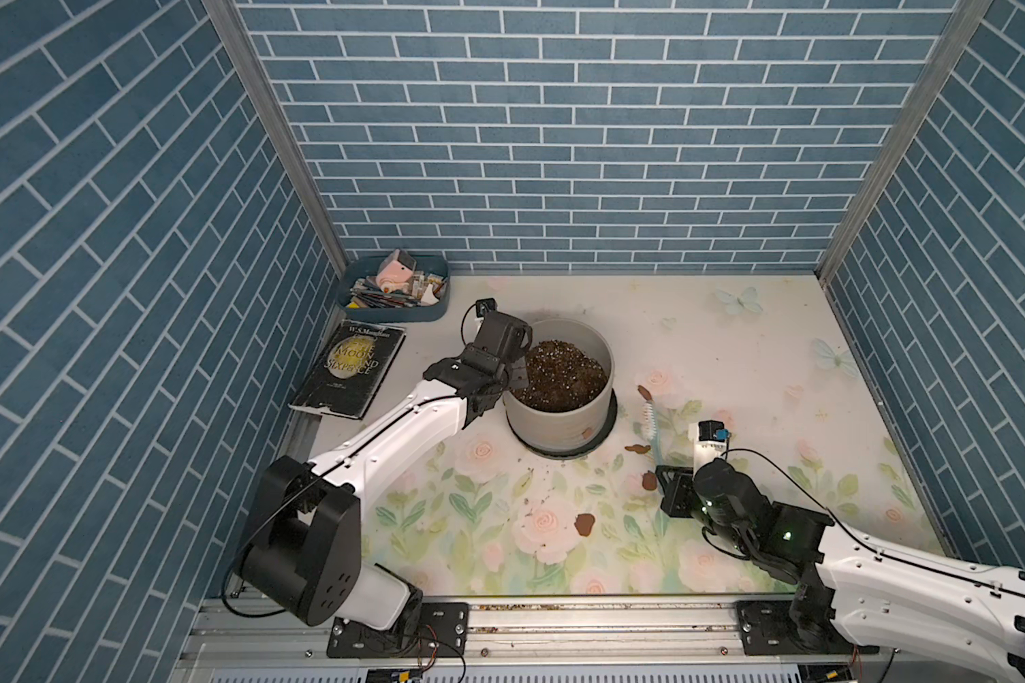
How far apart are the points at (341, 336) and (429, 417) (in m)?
0.635
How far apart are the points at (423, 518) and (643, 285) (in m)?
0.706
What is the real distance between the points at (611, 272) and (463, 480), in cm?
63.2
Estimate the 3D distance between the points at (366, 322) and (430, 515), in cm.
46.7
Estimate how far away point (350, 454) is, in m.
0.475
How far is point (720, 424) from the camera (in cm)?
74.9
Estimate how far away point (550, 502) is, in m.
0.881
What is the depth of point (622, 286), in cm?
121.7
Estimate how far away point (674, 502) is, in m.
0.720
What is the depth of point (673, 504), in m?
0.720
